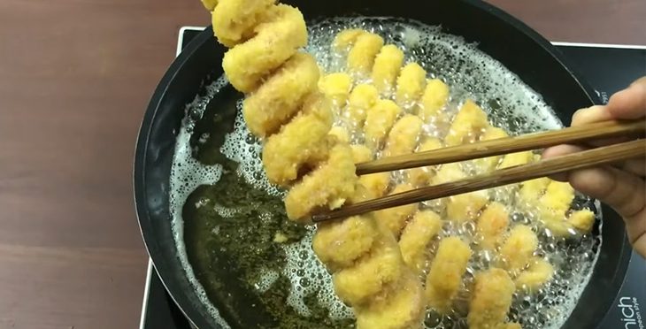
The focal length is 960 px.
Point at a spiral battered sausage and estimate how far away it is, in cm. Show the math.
Location: (264, 46)
Edges: (229, 80), (300, 11)
Span in pixels = sqrt((300 - 229)^2 + (80 - 11)^2) = 99 px
True span: about 4.7 cm
Depth = focal length * true span / span in pixels = 960 * 4.7 / 99 = 45.6 cm
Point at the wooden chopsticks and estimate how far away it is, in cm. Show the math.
Location: (503, 173)
Edges: (311, 216), (643, 131)
Span in pixels = sqrt((643 - 311)^2 + (216 - 131)^2) = 343 px
True span: about 16.6 cm
Depth = focal length * true span / span in pixels = 960 * 16.6 / 343 = 46.5 cm
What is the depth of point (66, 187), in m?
0.628
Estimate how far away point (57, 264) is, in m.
0.603
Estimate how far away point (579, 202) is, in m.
0.614
